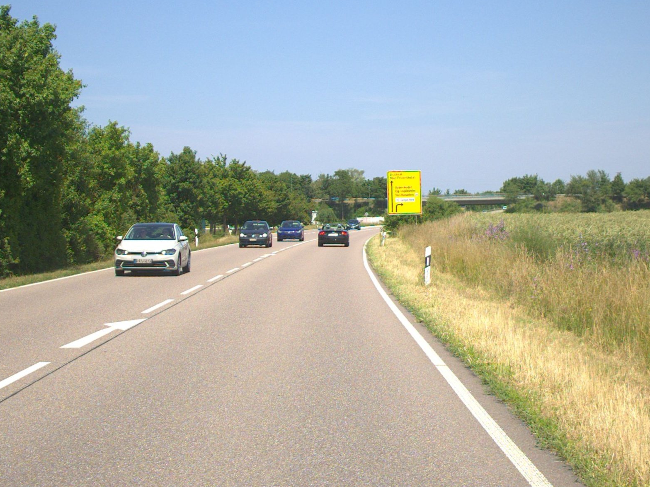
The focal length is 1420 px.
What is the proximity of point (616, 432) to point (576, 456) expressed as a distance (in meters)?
0.92

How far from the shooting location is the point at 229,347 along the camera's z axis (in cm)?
1694

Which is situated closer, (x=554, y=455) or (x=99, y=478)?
(x=99, y=478)

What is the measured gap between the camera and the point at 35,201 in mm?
41139

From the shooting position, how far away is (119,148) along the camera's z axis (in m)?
59.1

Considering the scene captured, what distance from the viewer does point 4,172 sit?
37641 mm

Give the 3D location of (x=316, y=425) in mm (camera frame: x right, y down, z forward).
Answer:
(-64, 1341, 10521)

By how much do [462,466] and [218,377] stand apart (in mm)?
5199

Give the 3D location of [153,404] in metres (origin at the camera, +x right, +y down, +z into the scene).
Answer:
(-1.40, 1.31, 11.62)

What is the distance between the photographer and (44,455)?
9.11 metres

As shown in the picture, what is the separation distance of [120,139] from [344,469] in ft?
170

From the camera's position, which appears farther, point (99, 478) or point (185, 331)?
point (185, 331)

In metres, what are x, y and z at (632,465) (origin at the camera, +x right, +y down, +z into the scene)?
(1.87, 1.34, 8.62)

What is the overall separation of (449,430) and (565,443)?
106 centimetres

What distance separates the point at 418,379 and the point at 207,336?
5.33 metres

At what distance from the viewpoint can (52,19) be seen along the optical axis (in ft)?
142

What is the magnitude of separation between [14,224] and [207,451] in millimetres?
30091

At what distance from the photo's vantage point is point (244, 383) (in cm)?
1320

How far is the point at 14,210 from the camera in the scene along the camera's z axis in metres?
38.1

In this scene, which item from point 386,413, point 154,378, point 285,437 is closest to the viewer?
point 285,437

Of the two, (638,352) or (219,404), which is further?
(638,352)

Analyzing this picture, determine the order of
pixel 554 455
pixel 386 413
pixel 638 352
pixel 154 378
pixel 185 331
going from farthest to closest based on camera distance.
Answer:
pixel 185 331
pixel 638 352
pixel 154 378
pixel 386 413
pixel 554 455

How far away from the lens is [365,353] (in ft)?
53.5
